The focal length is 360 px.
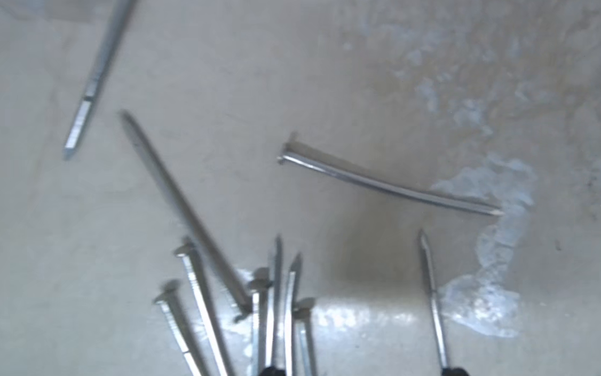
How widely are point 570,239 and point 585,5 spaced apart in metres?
0.069

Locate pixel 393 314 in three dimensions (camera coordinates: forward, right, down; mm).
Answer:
(124, 34, 42)

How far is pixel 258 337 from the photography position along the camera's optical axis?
134 mm

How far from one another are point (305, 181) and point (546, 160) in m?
0.079

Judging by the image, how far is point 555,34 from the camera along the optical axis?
0.098 metres

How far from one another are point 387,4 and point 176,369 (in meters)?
0.141

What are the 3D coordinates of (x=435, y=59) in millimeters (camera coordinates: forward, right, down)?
(107, 42, -38)

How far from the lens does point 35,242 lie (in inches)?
5.77

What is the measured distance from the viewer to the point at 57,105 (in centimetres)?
13.5

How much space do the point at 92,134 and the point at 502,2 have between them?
13.8cm

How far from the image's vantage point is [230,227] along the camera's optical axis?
13.0cm

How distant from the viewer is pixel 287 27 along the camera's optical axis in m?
0.114

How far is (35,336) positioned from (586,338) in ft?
0.663

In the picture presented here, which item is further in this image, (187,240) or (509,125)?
(187,240)

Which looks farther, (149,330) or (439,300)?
(149,330)

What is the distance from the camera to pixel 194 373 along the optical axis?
0.467ft

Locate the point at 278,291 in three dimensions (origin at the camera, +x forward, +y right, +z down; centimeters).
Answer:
(13.1, -0.6, 3.4)

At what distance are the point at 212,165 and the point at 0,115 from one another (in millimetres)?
73

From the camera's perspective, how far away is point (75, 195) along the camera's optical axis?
0.140m

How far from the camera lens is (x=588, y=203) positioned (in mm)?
104

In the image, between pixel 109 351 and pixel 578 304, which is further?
pixel 109 351
